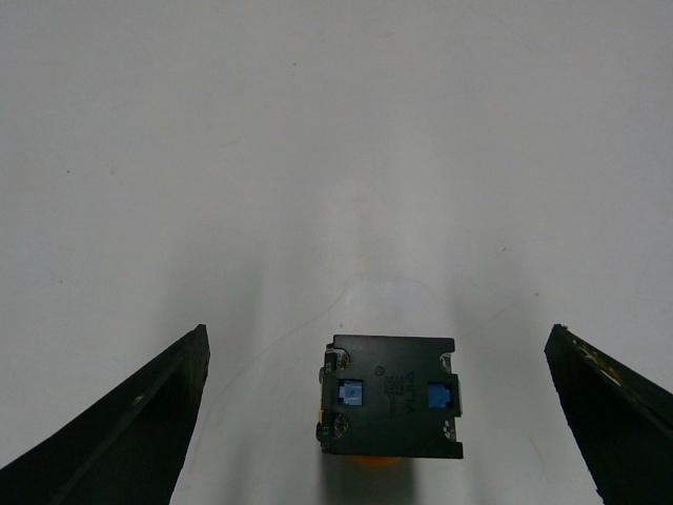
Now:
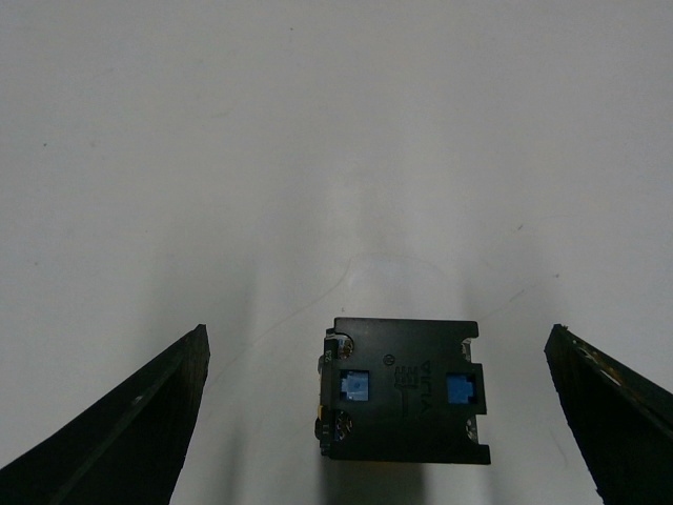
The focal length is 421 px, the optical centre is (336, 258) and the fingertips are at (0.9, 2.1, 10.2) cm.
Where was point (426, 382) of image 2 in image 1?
[410, 389]
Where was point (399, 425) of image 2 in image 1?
[388, 428]
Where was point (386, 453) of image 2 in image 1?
[377, 452]
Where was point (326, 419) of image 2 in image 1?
[326, 421]
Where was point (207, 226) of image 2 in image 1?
[217, 248]
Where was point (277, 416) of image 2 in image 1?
[281, 422]
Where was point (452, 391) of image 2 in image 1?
[432, 397]
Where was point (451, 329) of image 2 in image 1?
[432, 345]
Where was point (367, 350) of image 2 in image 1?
[361, 362]
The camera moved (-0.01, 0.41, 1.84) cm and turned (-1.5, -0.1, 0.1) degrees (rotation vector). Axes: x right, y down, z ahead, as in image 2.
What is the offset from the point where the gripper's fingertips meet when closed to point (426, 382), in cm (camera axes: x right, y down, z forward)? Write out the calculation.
In image 1: (410, 389)
Lens distortion: small
Corrected for the turn = (410, 389) rotated by (1.5, 0.1, -0.1) degrees = (410, 377)
Parallax in x = 410 - 426 = -16 px
Pixels from centre = 410 - 336 = 74 px
Depth = (focal length * move right - pixels from centre * move ahead) / parallax = (421 * (-0.01) - 74 * 1.84) / (-16) = (-4.21 - 136.16) / (-16) = -140.37 / (-16) = 8.8 cm
Right of the camera = (x - centre x) * depth / focal length = (426 - 336) * 8.8 / 421 = 1.9 cm
Down from the camera = (y - centre y) * depth / focal length = (382 - 258) * 8.8 / 421 = 2.6 cm
Offset = (right, down, depth) - fingertips = (1.9, 2.6, 8.8) - (0.9, 2.1, 10.2) = (1.0, 0.5, -1.4) cm
Between the fingers? yes
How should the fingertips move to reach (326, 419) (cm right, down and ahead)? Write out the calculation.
In image 1: (326, 421)
Lens distortion: small
Corrected for the turn = (326, 421) rotated by (1.5, 0.1, -0.1) degrees = (327, 408)
Parallax in y = 408 - 419 = -11 px
Pixels from centre = 408 - 258 = 150 px
Depth = (focal length * move down - pixels from centre * move ahead) / parallax = (421 * 0.41 - 150 * 1.84) / (-11) = (172.61 - 276) / (-11) = -103.39 / (-11) = 9.4 cm
Right of the camera = (x - centre x) * depth / focal length = (326 - 336) * 9.4 / 421 = -0.2 cm
Down from the camera = (y - centre y) * depth / focal length = (419 - 258) * 9.4 / 421 = 3.6 cm
Offset = (right, down, depth) - fingertips = (-0.2, 3.6, 9.4) - (0.9, 2.1, 10.2) = (-1.1, 1.5, -0.8) cm
Between the fingers? yes
